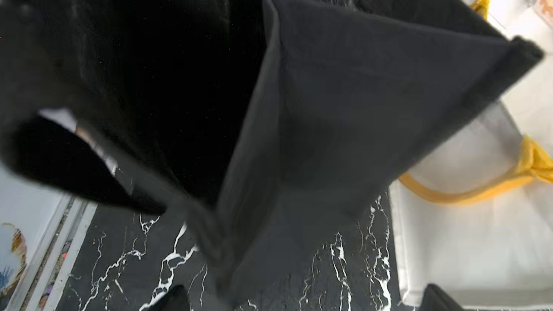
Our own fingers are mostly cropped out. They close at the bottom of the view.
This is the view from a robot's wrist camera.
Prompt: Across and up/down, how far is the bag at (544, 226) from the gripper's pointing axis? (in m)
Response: 0.166 meters to the right, 0.031 meters down

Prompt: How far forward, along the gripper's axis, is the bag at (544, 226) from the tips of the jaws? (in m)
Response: about 0.072 meters

